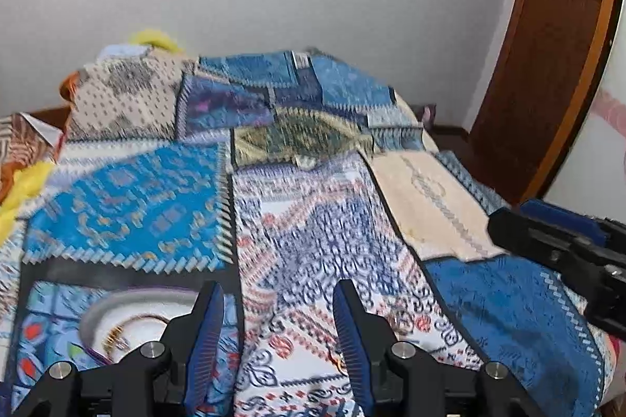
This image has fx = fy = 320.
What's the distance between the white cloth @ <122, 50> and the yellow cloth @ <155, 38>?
726 mm
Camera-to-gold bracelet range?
193 mm
